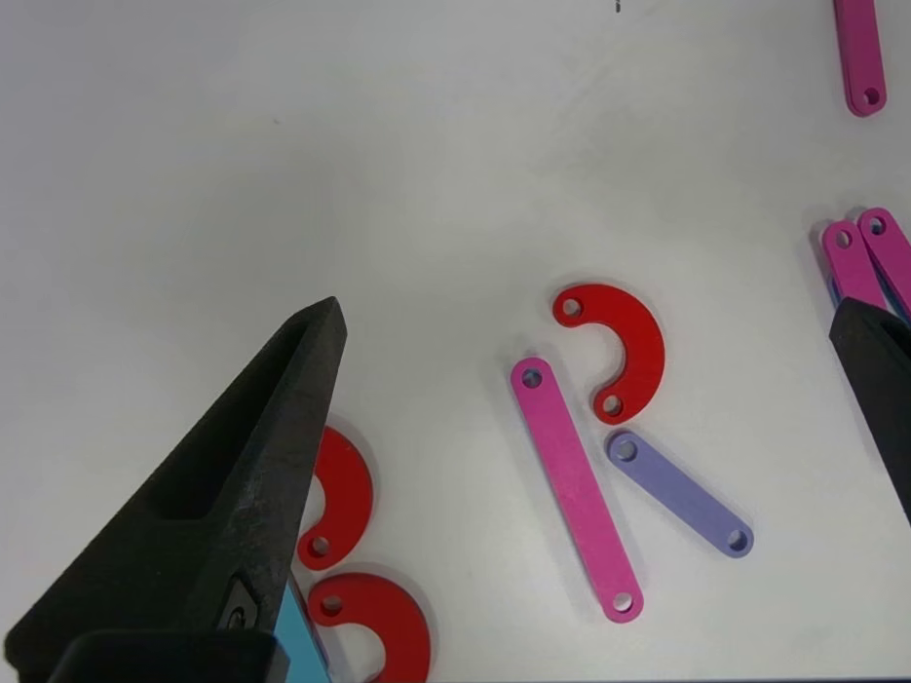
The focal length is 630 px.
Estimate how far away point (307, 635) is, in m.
0.275
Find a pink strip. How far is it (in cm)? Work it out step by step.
Pixel: (539, 398)
Edges: (523, 359), (629, 619)
Apparent size = sqrt((629 - 523)^2 + (619 - 359)^2) = 281 px
Actual size ≈ 13.1 cm
Depth = focal length * actual size / apparent size = 630 * 13.1 / 281 = 29.4 cm
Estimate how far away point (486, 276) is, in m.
0.303
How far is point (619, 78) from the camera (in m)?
0.316
